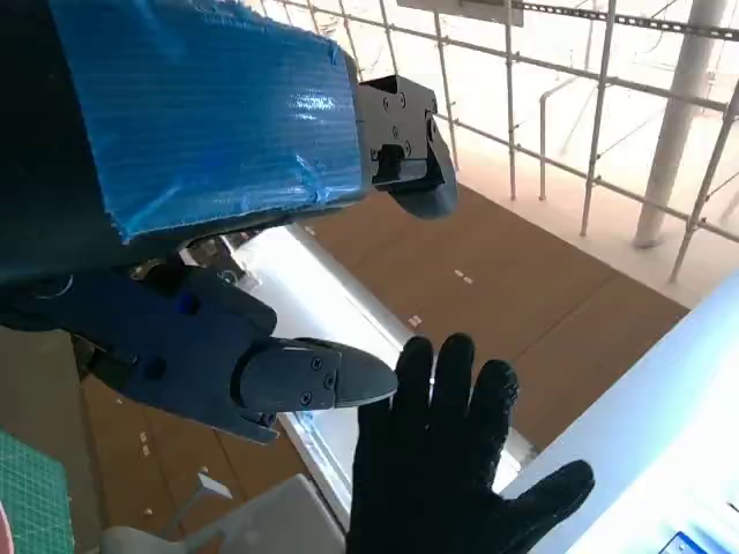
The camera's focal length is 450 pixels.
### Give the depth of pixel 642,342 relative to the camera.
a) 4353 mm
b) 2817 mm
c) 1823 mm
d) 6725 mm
c)

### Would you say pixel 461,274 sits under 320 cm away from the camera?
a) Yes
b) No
a)

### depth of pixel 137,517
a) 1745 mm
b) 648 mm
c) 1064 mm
a)

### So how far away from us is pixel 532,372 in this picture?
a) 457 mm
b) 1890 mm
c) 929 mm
b)

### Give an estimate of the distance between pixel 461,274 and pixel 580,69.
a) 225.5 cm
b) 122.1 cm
b)

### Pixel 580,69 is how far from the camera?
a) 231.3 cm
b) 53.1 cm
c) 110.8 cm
a)

